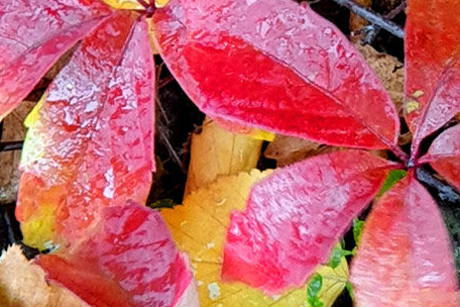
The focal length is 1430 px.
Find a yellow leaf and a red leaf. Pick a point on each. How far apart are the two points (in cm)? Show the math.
Yellow leaf: at (234, 296), depth ~ 50.8 cm
Red leaf: at (273, 68), depth ~ 40.7 cm
Difference across the image ~ 7.8 cm
Depth difference = 50.8 - 40.7 = 10.1 cm
Total distance = sqrt(difference across the image**2 + depth difference**2) = sqrt(7.8**2 + 10.1**2) = 12.8 cm
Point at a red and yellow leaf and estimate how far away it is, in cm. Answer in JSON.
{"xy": [411, 290], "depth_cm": 39.7}
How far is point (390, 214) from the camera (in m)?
0.406
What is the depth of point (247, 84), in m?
0.406
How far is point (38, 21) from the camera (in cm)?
44.4
